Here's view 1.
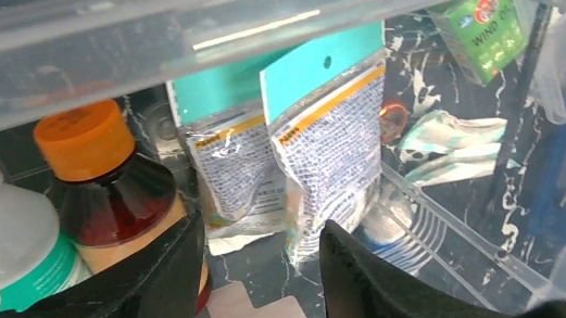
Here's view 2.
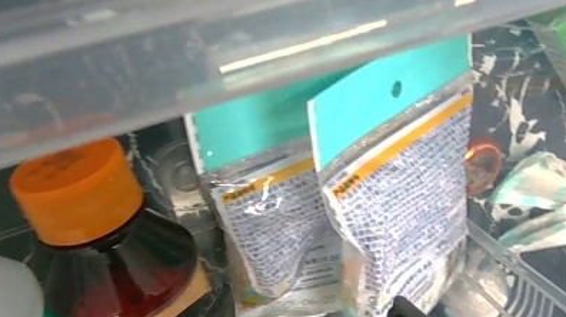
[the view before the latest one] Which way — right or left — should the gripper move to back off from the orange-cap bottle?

right

